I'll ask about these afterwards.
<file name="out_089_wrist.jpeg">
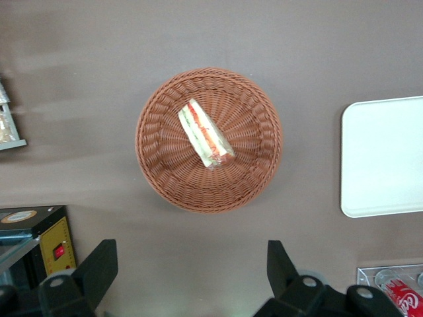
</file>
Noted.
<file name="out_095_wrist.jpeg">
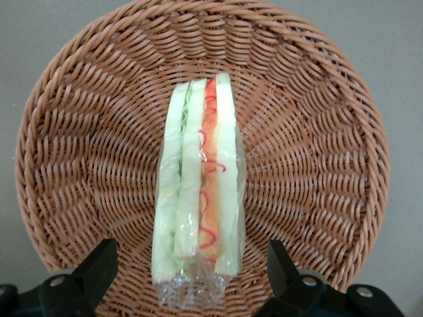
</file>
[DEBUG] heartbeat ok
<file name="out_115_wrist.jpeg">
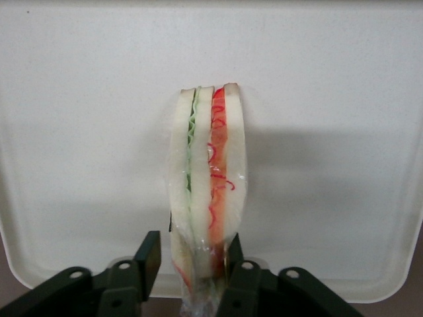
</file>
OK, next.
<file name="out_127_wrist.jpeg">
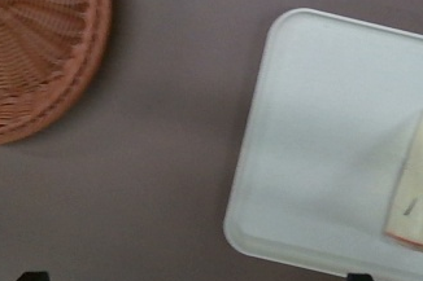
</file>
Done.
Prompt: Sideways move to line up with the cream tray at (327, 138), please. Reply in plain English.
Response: Something like 10.4 centimeters right.

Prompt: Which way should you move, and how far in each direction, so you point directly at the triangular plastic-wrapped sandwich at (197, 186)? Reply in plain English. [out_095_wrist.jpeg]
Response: 0.3 centimeters right and 4.2 centimeters up.

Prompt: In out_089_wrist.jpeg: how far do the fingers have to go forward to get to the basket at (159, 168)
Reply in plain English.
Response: 38.8 centimeters more.

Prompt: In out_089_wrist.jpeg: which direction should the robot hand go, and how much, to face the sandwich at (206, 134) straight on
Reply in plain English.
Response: That's 0.1 centimeters right and 5.1 centimeters up.

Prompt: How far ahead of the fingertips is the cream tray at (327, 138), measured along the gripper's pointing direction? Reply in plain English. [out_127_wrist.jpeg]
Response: 35.0 centimeters in the pointing direction.

